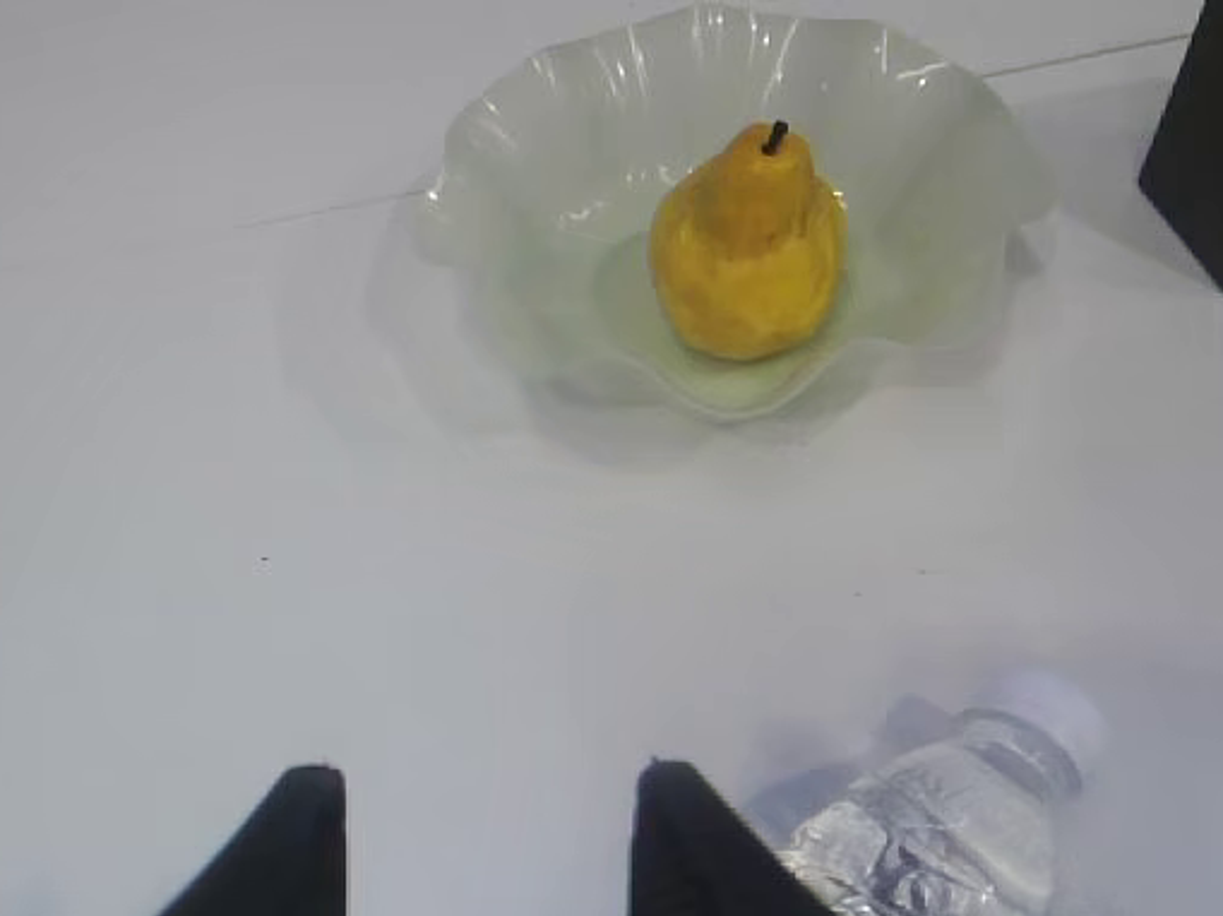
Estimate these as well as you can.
How wide does the hand have to open to take the yellow pear at column 748, row 227?
Answer:
about 0.067 metres
When you look at this photo, can you tell me which of the two, the bottle cap at column 1043, row 698 or the yellow pear at column 748, row 227, is positioned farther away from the camera that took it?
Answer:
the yellow pear
